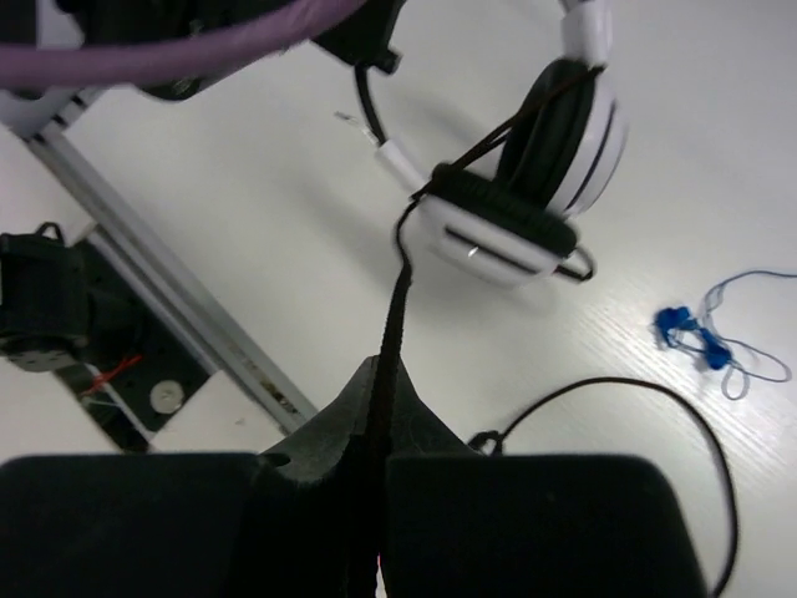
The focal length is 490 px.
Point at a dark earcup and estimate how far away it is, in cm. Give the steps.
Position in the image: (488, 199)
Endpoints: (442, 177), (577, 243)
Size in the image = √((577 − 442)² + (243 − 177)²) = 150 px
Real size ≈ 8.6 cm
Depth = focal length × real size / size in the image = 490 × 8.6 / 150 = 28.1 cm
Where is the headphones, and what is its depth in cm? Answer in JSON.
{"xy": [502, 227], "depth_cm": 26.9}
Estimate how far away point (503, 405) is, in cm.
38.9
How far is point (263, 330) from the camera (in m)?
0.434
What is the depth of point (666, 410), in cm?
36.9
